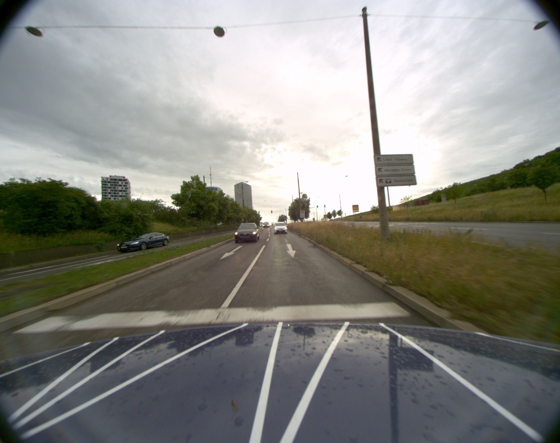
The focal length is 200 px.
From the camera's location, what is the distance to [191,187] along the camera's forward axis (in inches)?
1447

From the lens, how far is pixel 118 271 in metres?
6.88

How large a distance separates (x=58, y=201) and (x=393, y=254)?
20023 millimetres

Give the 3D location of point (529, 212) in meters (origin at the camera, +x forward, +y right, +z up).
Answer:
(17.37, 21.97, 0.97)

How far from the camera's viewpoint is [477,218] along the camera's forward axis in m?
21.8

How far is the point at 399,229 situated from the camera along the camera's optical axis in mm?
11167

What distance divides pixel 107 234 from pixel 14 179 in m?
6.40

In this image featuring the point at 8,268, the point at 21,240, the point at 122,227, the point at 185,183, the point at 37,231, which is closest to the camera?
the point at 8,268

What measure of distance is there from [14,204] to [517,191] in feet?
219

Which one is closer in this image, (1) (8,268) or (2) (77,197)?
(1) (8,268)

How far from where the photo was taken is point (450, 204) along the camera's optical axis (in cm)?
4242

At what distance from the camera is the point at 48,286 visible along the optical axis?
207 inches

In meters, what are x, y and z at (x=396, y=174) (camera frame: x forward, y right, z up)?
(9.21, 5.41, 2.29)

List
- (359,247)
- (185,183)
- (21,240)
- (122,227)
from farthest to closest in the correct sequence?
(185,183)
(122,227)
(21,240)
(359,247)

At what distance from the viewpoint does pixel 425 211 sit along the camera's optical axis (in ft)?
140

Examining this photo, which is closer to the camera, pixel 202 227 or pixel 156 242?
pixel 156 242

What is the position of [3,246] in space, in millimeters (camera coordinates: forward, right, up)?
(11298, -15967, -1285)

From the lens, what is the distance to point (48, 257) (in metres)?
12.2

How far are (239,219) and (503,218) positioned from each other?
60.2 meters

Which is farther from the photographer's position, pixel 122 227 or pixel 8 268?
pixel 122 227

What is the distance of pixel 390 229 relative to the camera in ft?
39.2

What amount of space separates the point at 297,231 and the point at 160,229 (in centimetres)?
1680

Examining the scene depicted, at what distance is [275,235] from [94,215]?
17919 mm
